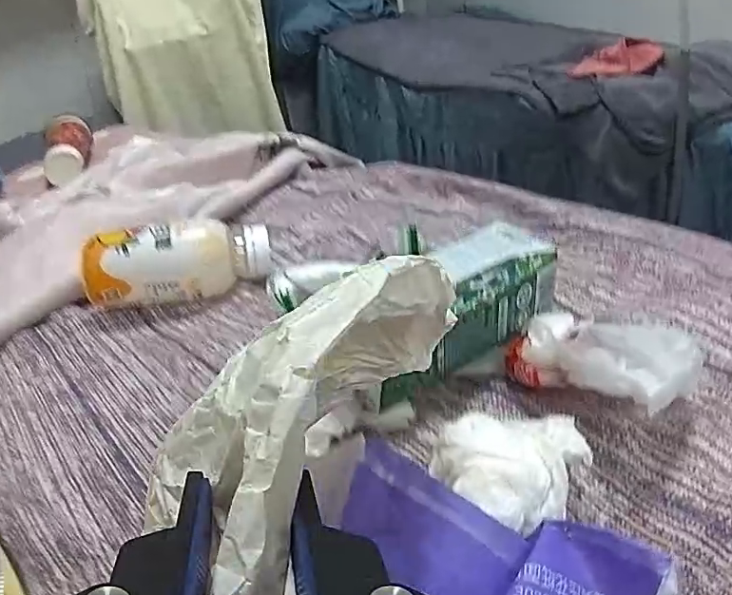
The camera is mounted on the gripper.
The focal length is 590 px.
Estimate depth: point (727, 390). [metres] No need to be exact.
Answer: 0.25 metres.
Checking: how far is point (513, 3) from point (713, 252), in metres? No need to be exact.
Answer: 1.99 metres.
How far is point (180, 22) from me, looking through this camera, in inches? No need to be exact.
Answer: 53 inches.
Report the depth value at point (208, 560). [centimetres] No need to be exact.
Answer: 9 centimetres.
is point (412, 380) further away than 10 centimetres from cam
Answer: Yes.
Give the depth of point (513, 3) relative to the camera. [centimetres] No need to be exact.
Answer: 198 centimetres.
